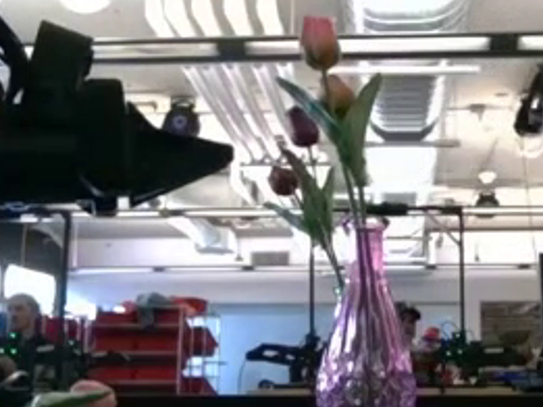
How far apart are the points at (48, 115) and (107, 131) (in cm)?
7.4
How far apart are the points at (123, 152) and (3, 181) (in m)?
0.096
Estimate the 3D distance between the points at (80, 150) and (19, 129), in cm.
7.6
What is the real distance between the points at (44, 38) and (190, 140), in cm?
10.2
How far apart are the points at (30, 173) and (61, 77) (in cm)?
6.3
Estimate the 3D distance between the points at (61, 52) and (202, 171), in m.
0.109
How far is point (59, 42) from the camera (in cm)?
41.8
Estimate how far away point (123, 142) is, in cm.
37.1
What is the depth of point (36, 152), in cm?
41.3
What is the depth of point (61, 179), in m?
0.423
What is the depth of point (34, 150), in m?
0.413
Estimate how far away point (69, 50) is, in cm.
42.1
